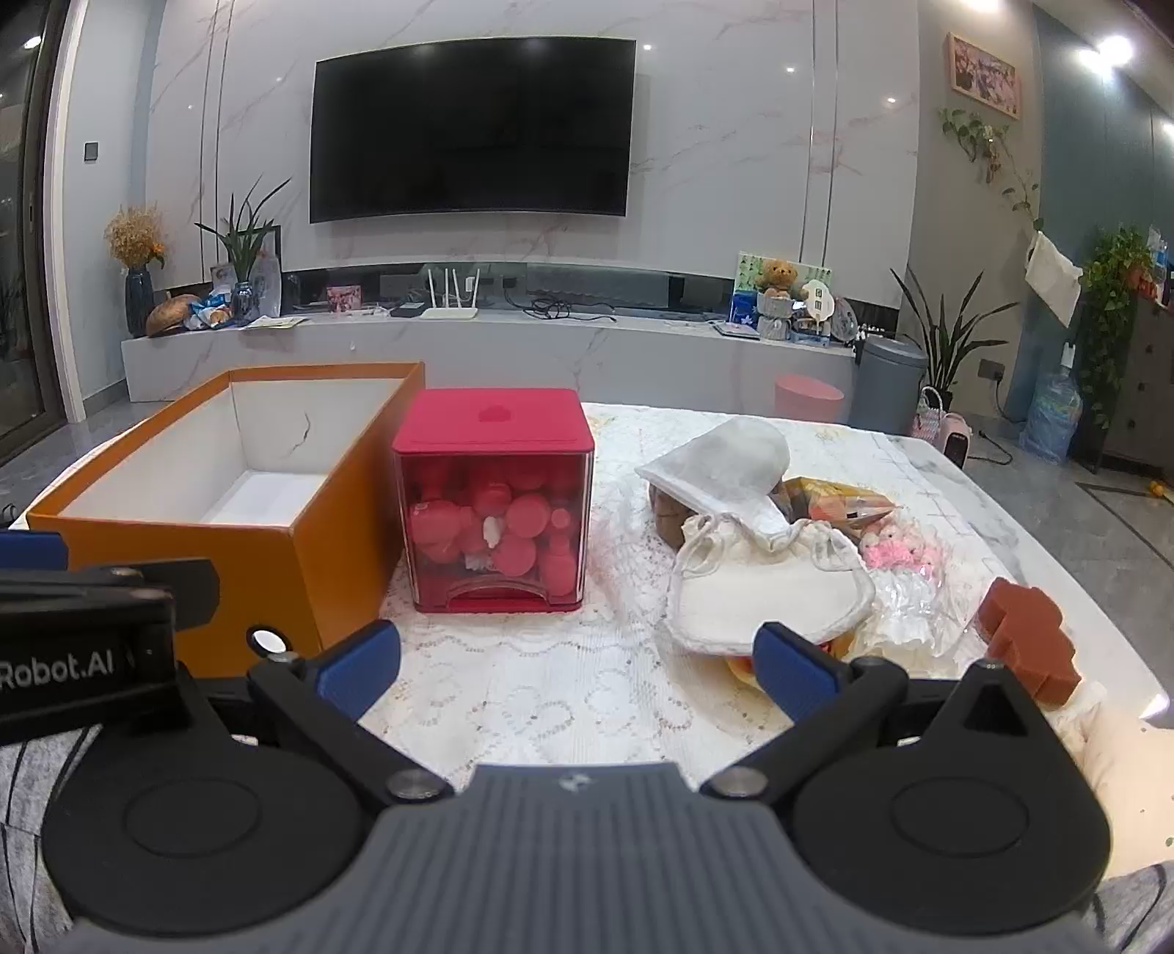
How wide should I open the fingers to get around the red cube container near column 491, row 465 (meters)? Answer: roughly 0.114 meters
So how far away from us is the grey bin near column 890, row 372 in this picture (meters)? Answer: roughly 1.548 meters
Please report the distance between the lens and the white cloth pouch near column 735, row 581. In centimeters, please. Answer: roughly 34.7 centimeters
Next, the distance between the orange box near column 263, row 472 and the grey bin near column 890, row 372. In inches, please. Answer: roughly 68.1 inches
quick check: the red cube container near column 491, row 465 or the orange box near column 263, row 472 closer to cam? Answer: the red cube container
